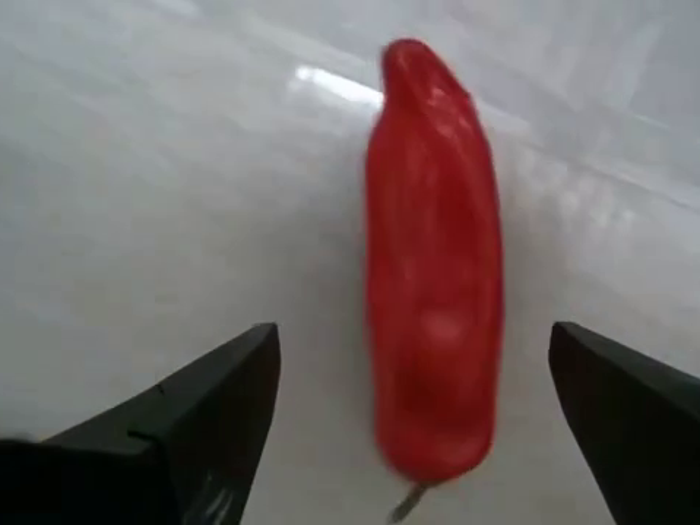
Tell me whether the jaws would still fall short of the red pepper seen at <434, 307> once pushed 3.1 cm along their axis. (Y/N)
N.
